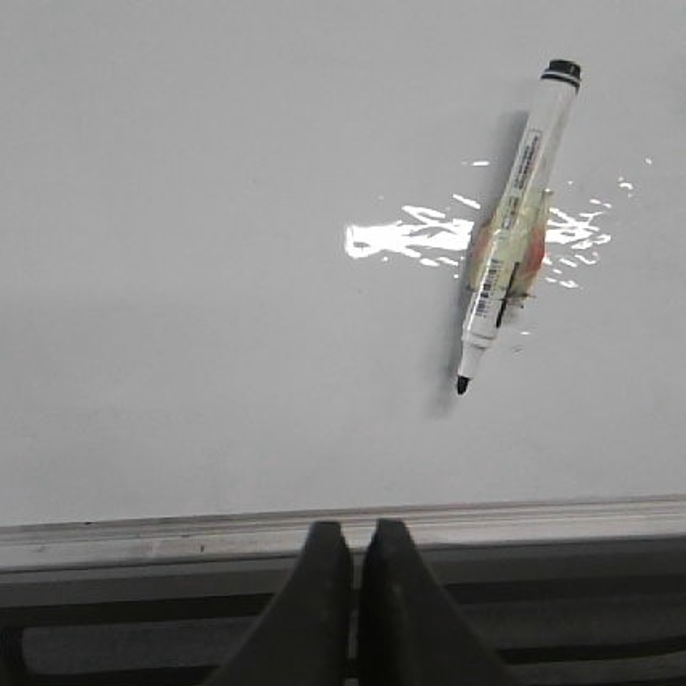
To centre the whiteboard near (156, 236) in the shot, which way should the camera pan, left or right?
Left.
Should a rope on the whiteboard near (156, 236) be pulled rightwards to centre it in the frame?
Yes.
